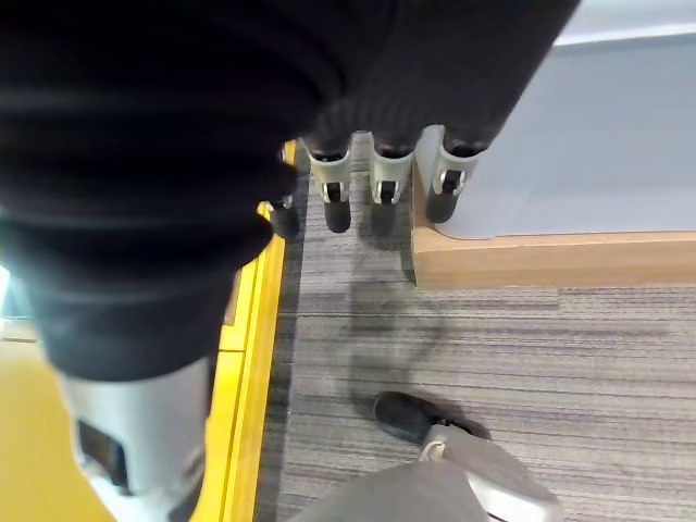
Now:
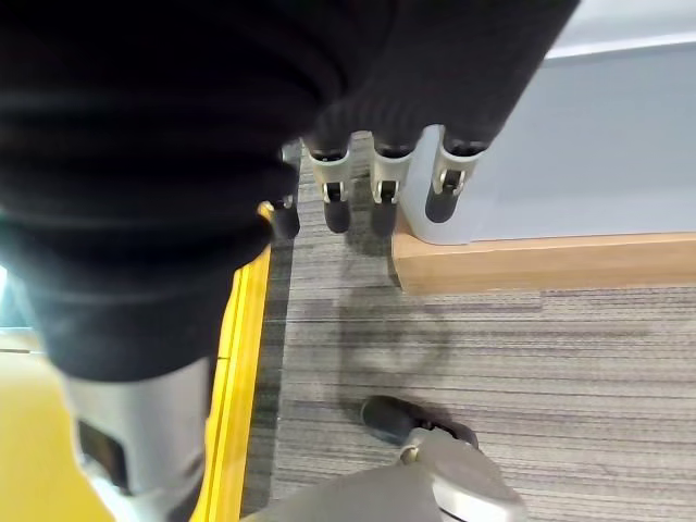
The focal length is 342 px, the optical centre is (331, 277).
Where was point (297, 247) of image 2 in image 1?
[308, 240]
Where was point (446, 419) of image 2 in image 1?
[460, 416]
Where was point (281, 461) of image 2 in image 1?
[291, 456]
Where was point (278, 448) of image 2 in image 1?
[289, 442]
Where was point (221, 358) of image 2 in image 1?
[236, 351]
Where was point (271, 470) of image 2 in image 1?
[281, 464]
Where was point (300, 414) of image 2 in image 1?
[311, 409]
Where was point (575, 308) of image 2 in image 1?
[593, 306]
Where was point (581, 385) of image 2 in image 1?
[597, 384]
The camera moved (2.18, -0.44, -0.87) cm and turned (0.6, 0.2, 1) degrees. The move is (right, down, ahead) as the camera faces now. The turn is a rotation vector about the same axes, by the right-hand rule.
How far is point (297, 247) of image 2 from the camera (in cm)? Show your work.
In image 1: (308, 240)
Lens distortion: small
With the camera's turn undone = (308, 240) rotated by (-0.6, -0.2, -1) degrees = (306, 244)
Parallax in x = 306 - 297 = 9 px, too small to triangulate
Depth ~ 74.6 cm
